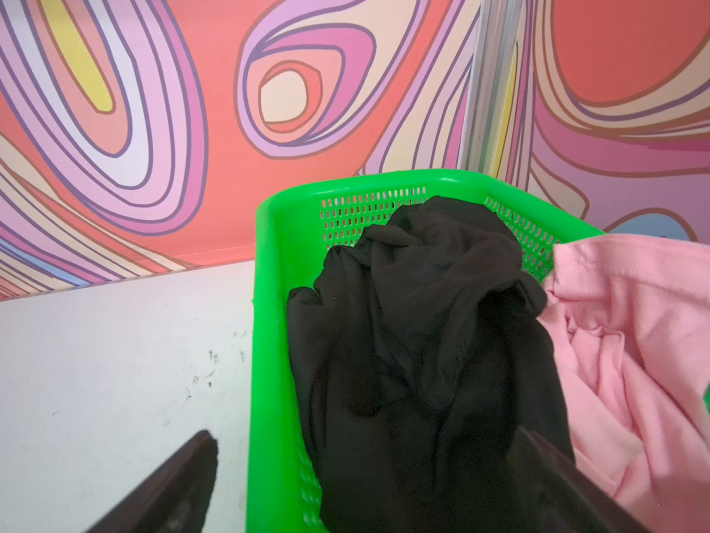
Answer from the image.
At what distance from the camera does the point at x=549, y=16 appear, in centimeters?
Close to 32.4 centimetres.

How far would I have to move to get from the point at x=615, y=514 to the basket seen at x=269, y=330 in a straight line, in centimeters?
They're about 14.6 centimetres apart.

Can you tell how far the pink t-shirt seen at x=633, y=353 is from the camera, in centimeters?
The pink t-shirt seen at x=633, y=353 sits about 20.3 centimetres away.

